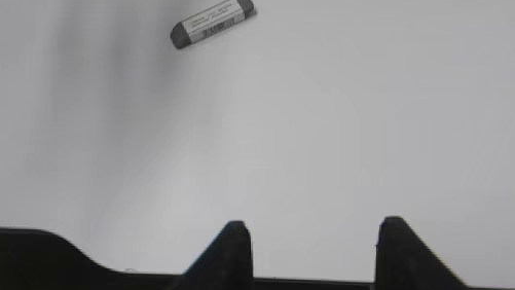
the eraser at pixel 213,21 left-right relation to gripper	left
the eraser at pixel 213,21 forward distance from tips along the gripper's pointing direction	10.9 inches
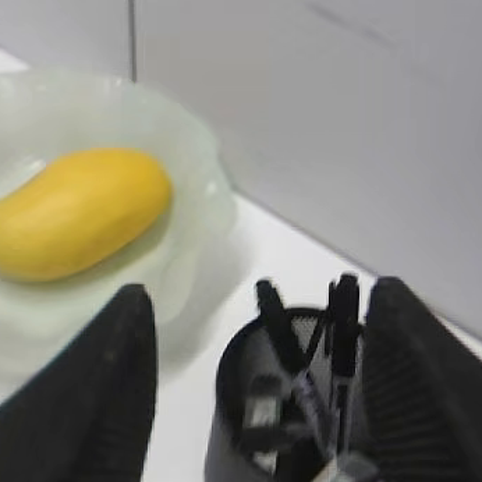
the holder at pixel 290,445 left-right relation to gripper	right
the holder at pixel 290,445 forward distance from tips along the gripper's pointing direction	3.7 inches
